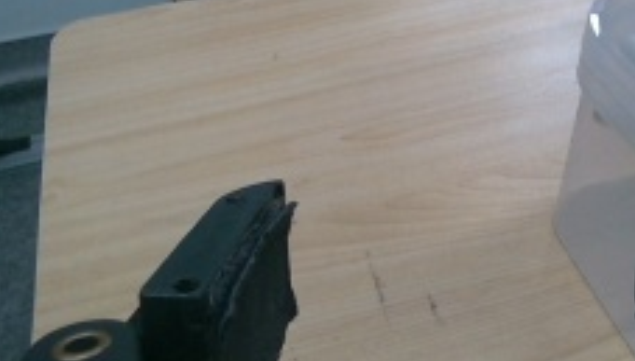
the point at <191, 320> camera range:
2.8 inches.
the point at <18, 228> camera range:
44.8 inches.
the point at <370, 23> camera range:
16.7 inches.
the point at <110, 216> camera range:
12.8 inches.
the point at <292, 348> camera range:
10.3 inches.
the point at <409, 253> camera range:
11.4 inches.
